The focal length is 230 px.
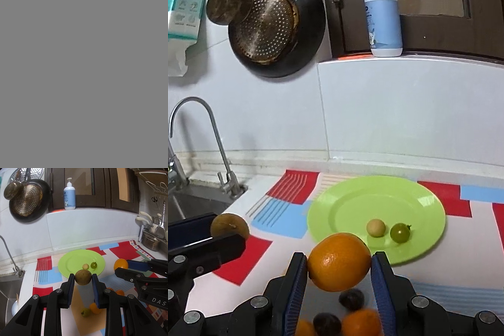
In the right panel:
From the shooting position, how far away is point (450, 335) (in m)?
0.049

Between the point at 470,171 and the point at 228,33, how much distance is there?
0.561 meters

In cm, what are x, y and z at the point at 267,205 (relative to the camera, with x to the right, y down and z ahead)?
(-13.1, 6.9, 41.9)

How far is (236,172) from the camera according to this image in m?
0.598

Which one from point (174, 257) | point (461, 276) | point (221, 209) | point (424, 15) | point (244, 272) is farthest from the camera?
point (221, 209)

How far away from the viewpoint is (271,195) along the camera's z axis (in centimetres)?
44.7

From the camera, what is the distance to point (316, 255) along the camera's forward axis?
11.0cm

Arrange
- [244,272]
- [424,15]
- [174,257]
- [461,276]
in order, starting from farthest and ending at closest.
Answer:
[424,15]
[244,272]
[461,276]
[174,257]

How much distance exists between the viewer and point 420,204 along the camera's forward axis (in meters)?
0.362

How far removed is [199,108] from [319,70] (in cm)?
39.1

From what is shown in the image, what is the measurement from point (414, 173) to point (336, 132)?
0.174m

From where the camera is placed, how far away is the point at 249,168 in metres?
0.576

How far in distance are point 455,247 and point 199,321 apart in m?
0.322

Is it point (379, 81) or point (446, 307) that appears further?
point (379, 81)

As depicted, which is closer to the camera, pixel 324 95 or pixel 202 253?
pixel 202 253

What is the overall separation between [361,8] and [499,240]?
486 mm

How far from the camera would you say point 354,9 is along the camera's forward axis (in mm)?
390

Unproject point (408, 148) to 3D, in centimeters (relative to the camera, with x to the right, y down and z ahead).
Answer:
(13.6, -4.0, 42.2)

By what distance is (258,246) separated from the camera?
0.332 m

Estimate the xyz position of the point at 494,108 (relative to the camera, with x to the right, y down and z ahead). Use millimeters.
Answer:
(273, -113, 324)

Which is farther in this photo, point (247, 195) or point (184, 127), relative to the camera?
point (184, 127)

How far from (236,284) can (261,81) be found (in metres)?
0.402

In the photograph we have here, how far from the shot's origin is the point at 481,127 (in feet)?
1.145
